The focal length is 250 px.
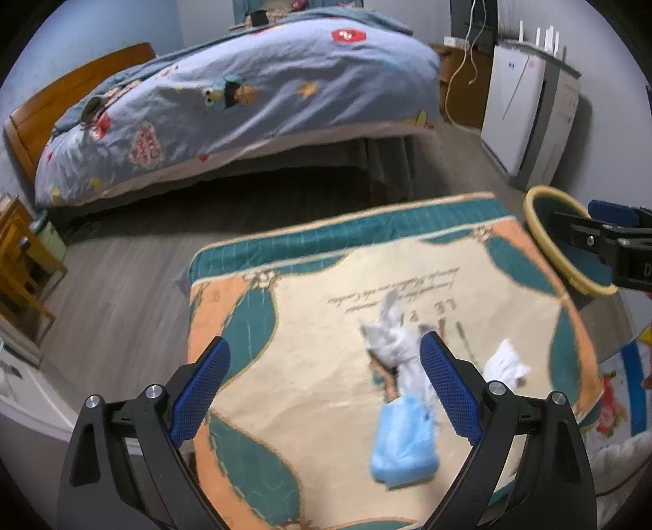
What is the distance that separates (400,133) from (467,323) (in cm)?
38.5

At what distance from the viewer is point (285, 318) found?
27.4 cm

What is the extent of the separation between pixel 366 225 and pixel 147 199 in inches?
42.44

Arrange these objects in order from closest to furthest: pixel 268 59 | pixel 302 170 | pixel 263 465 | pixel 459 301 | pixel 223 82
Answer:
1. pixel 263 465
2. pixel 459 301
3. pixel 268 59
4. pixel 223 82
5. pixel 302 170

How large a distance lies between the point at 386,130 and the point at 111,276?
0.972 m

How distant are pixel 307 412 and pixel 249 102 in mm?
605

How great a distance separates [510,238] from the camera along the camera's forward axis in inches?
12.21

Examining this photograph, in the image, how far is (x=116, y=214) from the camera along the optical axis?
0.892 meters

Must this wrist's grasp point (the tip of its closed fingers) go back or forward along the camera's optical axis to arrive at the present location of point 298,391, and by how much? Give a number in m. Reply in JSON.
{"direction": "forward", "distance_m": 0.093}

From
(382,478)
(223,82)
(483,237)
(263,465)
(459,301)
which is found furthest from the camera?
(223,82)

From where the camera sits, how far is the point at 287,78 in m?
0.426

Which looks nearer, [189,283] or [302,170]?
[189,283]

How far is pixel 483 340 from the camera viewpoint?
0.233 metres

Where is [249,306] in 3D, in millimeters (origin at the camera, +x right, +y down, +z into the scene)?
(-91, 44, 286)

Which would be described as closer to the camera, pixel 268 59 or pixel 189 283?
pixel 189 283

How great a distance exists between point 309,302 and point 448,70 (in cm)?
150.2

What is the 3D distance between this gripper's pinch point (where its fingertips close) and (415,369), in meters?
0.127

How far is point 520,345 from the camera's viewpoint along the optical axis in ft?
0.718

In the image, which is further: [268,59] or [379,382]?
[268,59]

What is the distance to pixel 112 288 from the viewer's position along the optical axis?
625 millimetres

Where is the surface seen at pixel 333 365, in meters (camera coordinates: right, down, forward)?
(0.008, 0.096, 0.238)

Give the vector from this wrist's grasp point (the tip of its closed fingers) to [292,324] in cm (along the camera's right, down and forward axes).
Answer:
(-3.7, 2.6, 13.9)

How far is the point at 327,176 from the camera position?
0.831 metres

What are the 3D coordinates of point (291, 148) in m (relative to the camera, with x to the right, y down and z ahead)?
(-0.084, -0.297, 0.563)

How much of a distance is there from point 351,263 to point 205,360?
0.797 ft

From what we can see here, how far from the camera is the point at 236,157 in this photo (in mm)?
547

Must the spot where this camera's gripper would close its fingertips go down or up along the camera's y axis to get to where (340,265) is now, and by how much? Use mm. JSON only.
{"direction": "up", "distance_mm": 40}
